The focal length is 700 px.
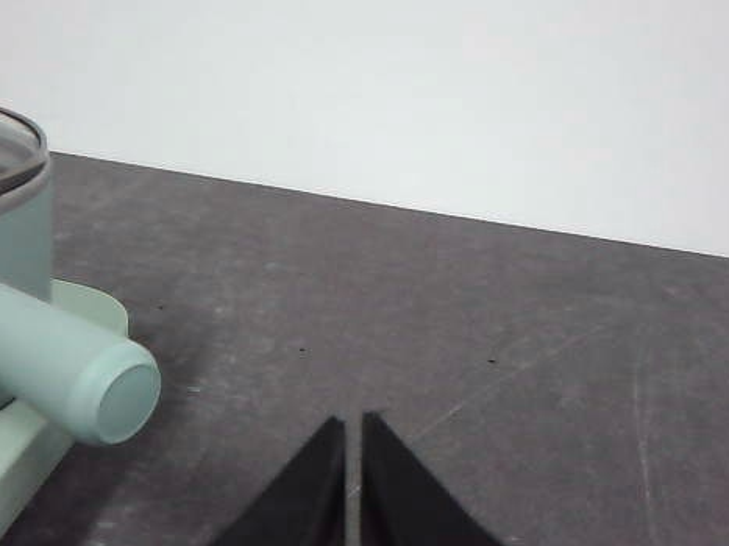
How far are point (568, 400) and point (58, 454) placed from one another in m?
0.295

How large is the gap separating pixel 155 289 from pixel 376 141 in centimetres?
30.8

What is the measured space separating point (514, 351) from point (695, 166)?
1.128ft

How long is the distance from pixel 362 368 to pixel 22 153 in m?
0.232

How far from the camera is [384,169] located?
2.384ft

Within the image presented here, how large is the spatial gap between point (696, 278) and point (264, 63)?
1.517 ft

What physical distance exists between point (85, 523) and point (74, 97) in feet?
1.791

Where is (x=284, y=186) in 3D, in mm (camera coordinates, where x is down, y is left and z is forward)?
(-92, 84, 743)

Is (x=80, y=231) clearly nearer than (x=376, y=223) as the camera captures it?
Yes

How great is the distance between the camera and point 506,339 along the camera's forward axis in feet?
1.655

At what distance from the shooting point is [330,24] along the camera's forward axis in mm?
673

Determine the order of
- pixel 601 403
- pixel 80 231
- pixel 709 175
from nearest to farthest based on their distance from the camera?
pixel 601 403 < pixel 80 231 < pixel 709 175

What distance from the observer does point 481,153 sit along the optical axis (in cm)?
71.2

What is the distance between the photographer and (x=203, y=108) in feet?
2.351

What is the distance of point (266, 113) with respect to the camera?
71.3 centimetres

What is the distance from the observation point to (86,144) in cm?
74.3

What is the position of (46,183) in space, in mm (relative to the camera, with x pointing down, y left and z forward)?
(-36, 126, 277)

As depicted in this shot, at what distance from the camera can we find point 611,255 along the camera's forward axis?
0.697m

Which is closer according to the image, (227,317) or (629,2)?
(227,317)

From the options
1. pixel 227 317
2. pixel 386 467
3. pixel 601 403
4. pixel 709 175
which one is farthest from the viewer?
pixel 709 175

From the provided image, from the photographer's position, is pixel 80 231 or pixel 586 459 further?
pixel 80 231

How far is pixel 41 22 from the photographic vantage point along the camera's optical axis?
2.284ft

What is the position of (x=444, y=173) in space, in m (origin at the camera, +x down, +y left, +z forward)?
(-0.102, -0.082, 0.723)
